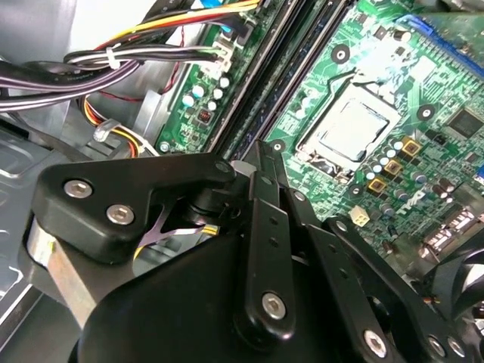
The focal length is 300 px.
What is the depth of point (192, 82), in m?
0.203
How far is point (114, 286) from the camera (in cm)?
6.9
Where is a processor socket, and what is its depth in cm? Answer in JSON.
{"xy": [357, 121], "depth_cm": 20.8}
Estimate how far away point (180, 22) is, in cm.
14.1
